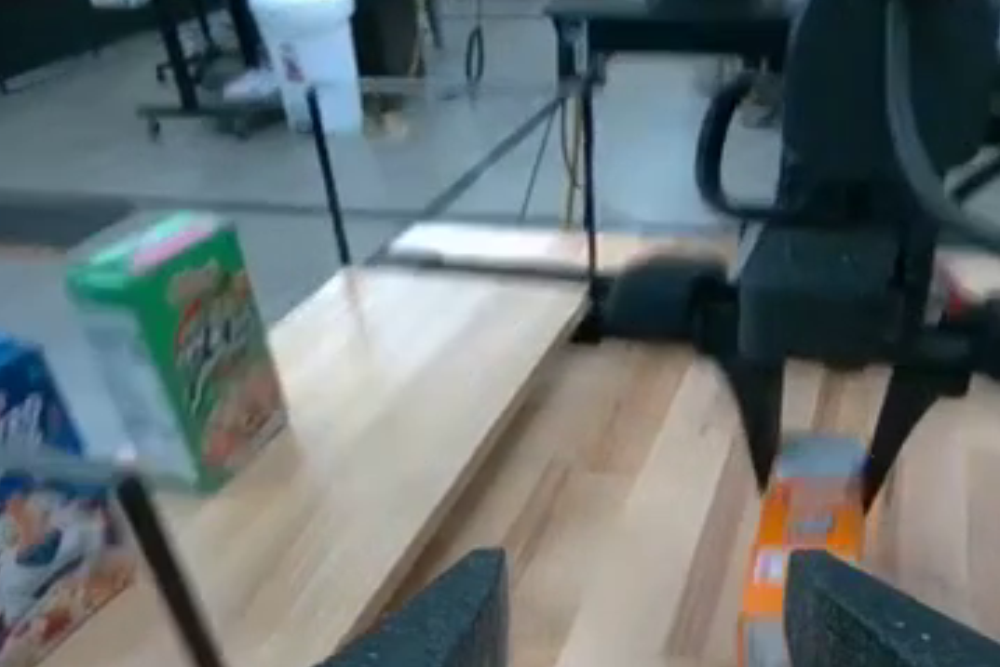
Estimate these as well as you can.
### I'm about to grab the green cereal box at pixel (157, 286). How wide is it? Tell me briefly.
Probably around 78 mm.

### Distance of the blue cereal box at pixel (4, 545) relative to the green cereal box at pixel (157, 286)? Tell me briefly.
About 129 mm apart.

### How far back from the lens is the green cereal box at pixel (157, 286)? Tell me briefly.
Close to 406 mm.

